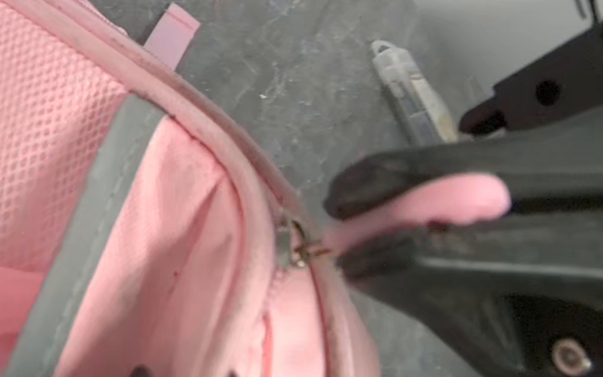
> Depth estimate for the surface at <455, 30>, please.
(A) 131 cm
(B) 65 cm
(B)
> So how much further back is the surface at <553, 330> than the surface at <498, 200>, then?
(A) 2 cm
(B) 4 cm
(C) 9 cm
(B)
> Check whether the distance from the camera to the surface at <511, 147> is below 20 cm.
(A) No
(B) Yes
(B)
